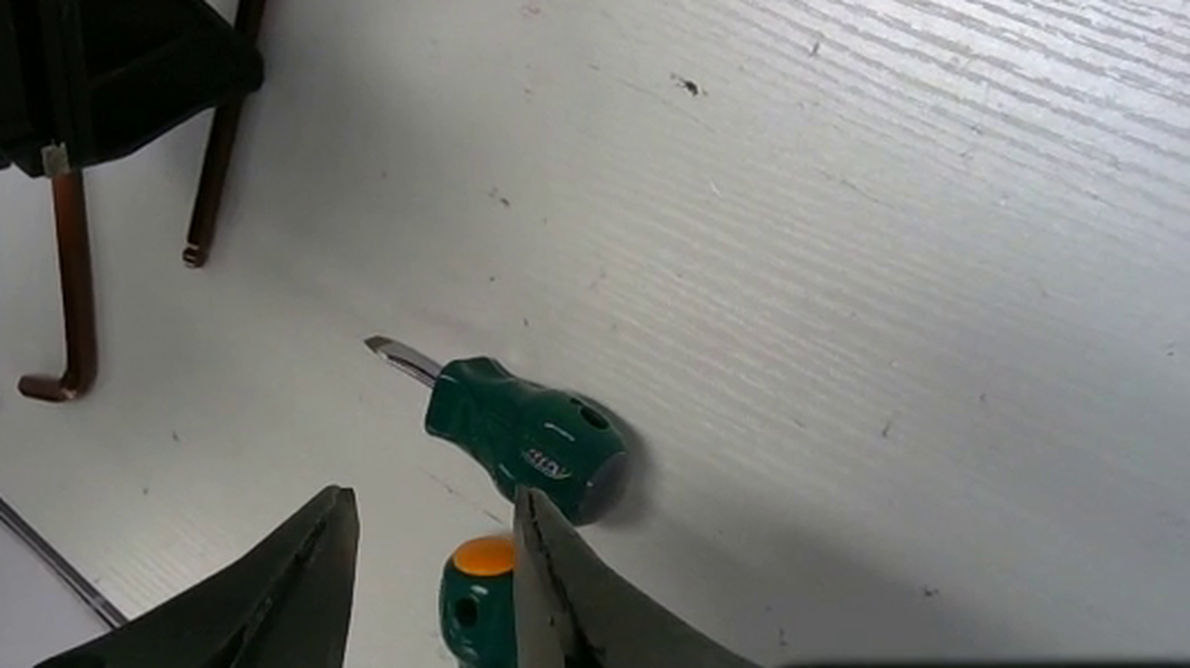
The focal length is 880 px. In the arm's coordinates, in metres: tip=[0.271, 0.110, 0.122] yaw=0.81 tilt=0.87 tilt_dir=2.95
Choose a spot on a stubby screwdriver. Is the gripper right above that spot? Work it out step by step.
Stubby screwdriver: at (532, 435)
Spot straight below the gripper: (664, 408)
Offset right in the picture ≈ -0.026 m
Offset up in the picture ≈ -0.006 m
Picture right, in the arm's axes = (cos(yaw), sin(yaw)) = (cos(0.81), sin(0.81)) = (0.689, 0.724)
Picture up, in the arm's axes = (-sin(yaw), cos(yaw)) = (-0.724, 0.689)
Move = offset right × picture right + offset up × picture up = -0.026 × (0.689, 0.724) + (-0.006) × (-0.724, 0.689) = (-0.014, -0.023) m
New position = tip + move = (0.271, 0.110) + (-0.014, -0.023) = (0.257, 0.087) m
Distance to move = √((-0.014)² + (-0.023)²) = 0.027 m
Lined up (within 0.02 m)? 0.027 ≥ 0.02, so no
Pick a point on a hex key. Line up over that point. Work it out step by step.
Hex key: at (217, 154)
Spot straight below the gripper: (664, 408)
Offset right in the picture ≈ -0.167 m
Offset up in the picture ≈ 0.073 m
Picture right, in the arm's axes = (cos(yaw), sin(yaw)) = (cos(0.81), sin(0.81)) = (0.689, 0.724)
Picture up, in the arm's axes = (-sin(yaw), cos(yaw)) = (-0.724, 0.689)
Move = offset right × picture right + offset up × picture up = -0.167 × (0.689, 0.724) + 0.073 × (-0.724, 0.689) = (-0.168, -0.071) m
New position = tip + move = (0.271, 0.110) + (-0.168, -0.071) = (0.103, 0.039) m
Distance to move = √((-0.168)² + (-0.071)²) = 0.182 m
Lined up before the move (within 0.02 m)? 0.182 ≥ 0.02, so no
